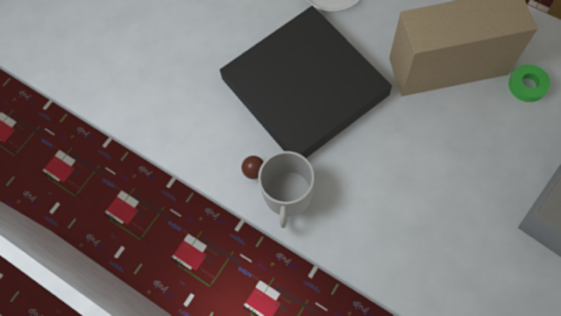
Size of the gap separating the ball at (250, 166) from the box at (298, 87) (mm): 44
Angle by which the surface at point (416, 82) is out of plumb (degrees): 0
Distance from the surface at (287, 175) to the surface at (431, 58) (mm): 318
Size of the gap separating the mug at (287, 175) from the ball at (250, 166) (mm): 8
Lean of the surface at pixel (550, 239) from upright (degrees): 0
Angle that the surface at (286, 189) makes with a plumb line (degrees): 90
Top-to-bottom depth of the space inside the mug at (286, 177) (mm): 82
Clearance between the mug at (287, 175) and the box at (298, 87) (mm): 9
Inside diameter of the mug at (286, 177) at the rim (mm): 84
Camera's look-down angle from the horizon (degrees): 68
